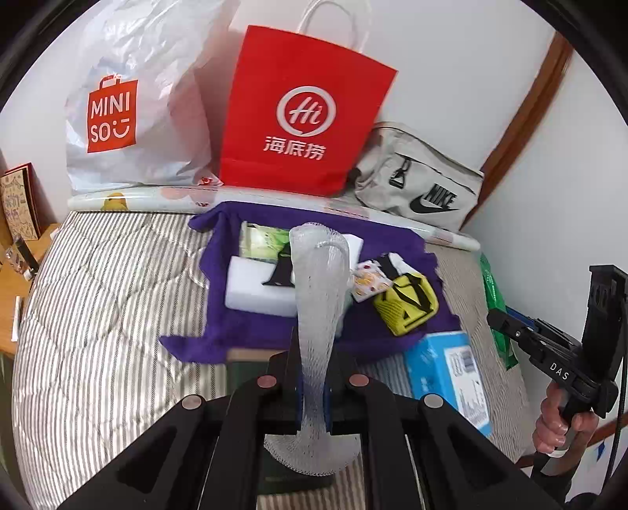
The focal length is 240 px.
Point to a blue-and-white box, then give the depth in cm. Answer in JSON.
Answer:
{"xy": [451, 372], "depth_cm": 23.0}

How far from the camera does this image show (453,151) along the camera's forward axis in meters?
0.516

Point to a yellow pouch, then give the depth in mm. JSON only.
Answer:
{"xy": [406, 308], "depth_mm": 315}

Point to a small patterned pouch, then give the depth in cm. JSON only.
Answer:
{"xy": [369, 282], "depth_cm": 31.9}

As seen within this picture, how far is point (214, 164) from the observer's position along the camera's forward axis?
0.362 meters

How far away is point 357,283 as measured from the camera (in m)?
0.321

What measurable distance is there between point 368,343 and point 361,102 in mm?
336

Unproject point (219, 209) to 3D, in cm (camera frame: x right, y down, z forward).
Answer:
(-11.7, -8.1, 28.8)

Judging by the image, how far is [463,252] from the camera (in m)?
0.541

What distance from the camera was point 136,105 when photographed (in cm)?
17.6

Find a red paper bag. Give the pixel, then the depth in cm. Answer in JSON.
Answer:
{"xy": [302, 113], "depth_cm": 29.6}

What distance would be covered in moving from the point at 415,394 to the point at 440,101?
1.941ft

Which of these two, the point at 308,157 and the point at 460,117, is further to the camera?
the point at 460,117

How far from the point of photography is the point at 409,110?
41.2cm

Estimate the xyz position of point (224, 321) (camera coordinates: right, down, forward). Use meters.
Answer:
(-0.082, 0.046, 0.216)

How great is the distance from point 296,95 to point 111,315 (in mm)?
367

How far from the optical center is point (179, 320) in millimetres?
231

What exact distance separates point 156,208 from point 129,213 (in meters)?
0.054

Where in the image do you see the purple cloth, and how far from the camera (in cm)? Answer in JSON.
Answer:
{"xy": [251, 333], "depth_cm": 23.4}

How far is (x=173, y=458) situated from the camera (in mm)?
43

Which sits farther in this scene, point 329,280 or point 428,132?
point 428,132

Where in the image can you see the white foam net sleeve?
(320, 298)
